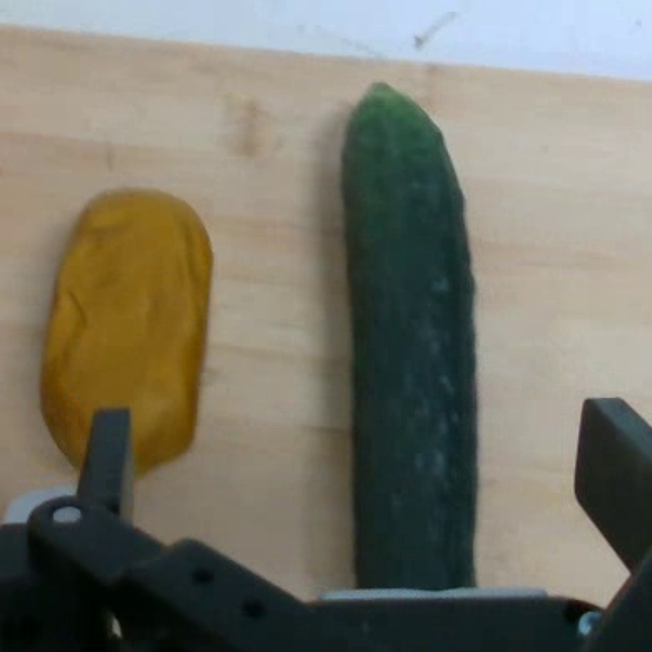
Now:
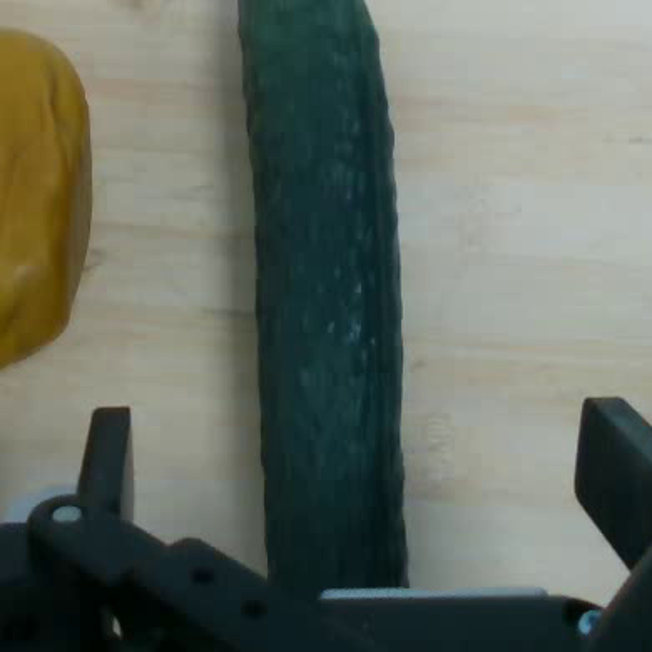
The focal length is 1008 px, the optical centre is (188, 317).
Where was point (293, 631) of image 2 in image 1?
on the gripper
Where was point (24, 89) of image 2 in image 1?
[164, 247]
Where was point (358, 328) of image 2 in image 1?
[442, 460]
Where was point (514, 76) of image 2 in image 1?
[581, 226]
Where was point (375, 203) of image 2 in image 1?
[459, 350]
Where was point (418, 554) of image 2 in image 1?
out of view
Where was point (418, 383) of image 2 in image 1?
[491, 500]
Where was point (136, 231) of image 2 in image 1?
[245, 354]
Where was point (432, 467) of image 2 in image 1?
[501, 576]
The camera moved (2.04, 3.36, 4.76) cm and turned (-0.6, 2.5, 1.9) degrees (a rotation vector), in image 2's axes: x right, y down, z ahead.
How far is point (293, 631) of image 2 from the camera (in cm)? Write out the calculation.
Match in image 1: it moves with the camera, so can't triangulate
Depth by eye ≈ 10.2 cm
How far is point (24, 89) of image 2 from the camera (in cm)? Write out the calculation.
Match in image 1: (164, 247)
Lens distortion: small
With the camera's turn undone = (164, 247) rotated by (0.6, -2.5, -1.9) degrees = (117, 238)
Disparity in y = 238 − 89 = 149 px
Pixels from centre = 238 − 317 = -79 px
Depth = (focal length × move down − pixels from centre × move ahead) / disparity = (1008 × 3.36 − (-79) × 4.76) / 149 = (3386.88 − (-376.04)) / 149 = 3762.92 / 149 = 25.3 cm
